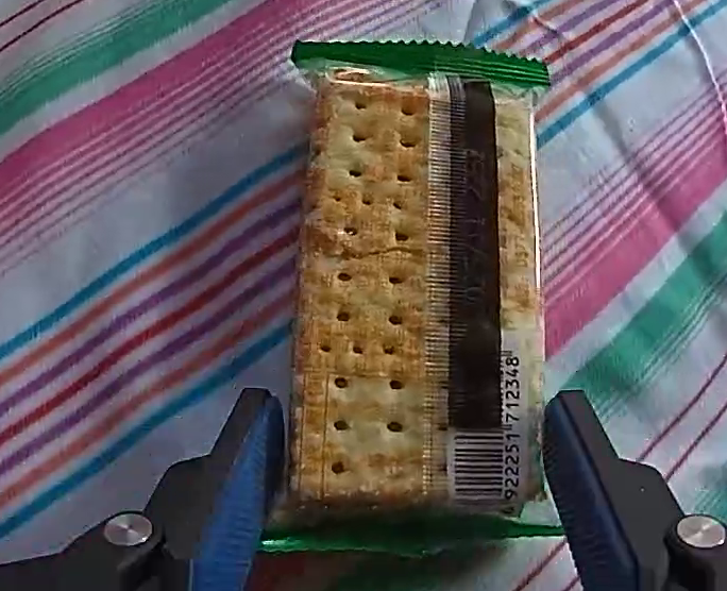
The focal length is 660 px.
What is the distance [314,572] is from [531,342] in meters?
0.06

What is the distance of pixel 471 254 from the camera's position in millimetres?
126

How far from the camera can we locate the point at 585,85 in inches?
6.33

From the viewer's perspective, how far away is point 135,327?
0.13 meters

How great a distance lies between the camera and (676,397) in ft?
0.47

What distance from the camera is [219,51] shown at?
150 millimetres

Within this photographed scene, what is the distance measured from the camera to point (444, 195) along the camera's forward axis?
0.421 ft

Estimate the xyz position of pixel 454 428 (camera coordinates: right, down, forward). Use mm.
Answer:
(16, 24, 116)

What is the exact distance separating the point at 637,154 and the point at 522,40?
43 mm

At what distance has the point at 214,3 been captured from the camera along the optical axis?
0.15m

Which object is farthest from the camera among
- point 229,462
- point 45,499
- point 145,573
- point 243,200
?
point 243,200

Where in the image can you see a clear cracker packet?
[419, 297]

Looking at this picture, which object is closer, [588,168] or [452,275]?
[452,275]

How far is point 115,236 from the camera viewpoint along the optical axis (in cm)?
13.6

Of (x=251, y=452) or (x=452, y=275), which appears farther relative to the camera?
(x=452, y=275)

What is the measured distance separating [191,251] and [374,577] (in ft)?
0.26

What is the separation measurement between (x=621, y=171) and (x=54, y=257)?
0.14 meters

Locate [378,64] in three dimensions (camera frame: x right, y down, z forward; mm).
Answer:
(3, -51, 138)
